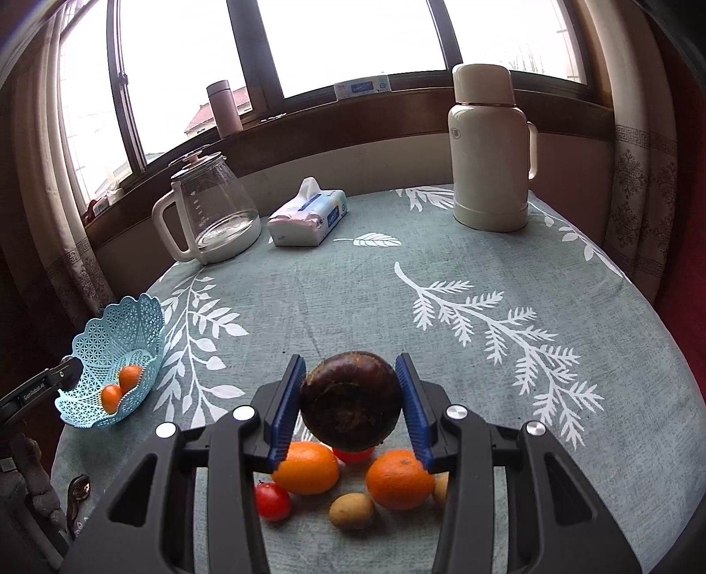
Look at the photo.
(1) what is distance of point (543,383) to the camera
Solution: Maybe 16.2 cm.
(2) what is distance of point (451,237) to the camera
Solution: Maybe 34.6 cm.
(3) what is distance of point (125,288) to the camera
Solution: Maybe 82.5 cm.
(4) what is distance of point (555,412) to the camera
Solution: Maybe 14.1 cm.
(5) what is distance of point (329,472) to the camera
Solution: Maybe 13.9 cm.
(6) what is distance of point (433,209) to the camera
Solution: Maybe 44.7 cm.
